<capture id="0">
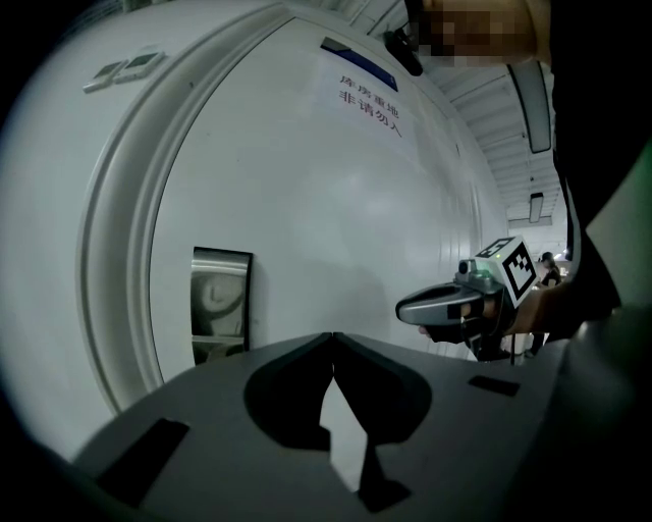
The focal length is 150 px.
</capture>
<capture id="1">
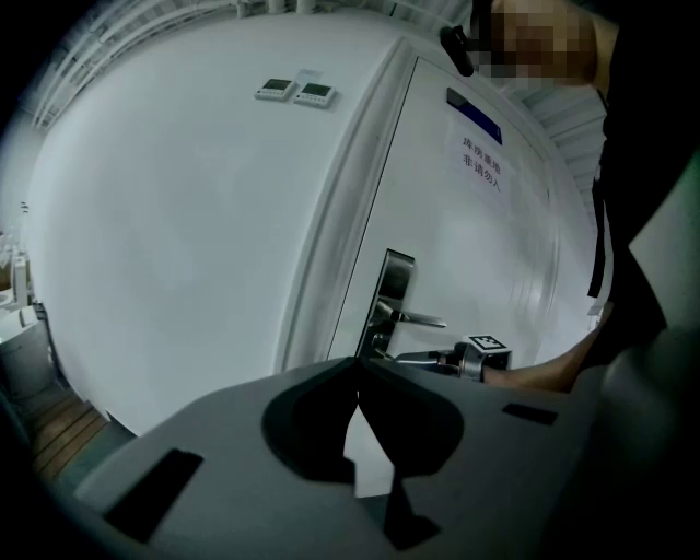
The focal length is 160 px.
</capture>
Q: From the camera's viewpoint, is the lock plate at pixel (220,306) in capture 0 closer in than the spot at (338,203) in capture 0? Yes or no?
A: yes
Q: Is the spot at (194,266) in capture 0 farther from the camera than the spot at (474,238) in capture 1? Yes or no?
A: no
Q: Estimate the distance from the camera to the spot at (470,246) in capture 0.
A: about 0.506 meters
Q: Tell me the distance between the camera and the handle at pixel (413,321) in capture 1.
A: about 0.311 meters
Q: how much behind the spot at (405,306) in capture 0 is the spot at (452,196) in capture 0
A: about 0.258 meters
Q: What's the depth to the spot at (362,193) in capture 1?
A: about 0.333 meters
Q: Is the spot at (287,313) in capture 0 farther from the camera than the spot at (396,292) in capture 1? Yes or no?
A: no
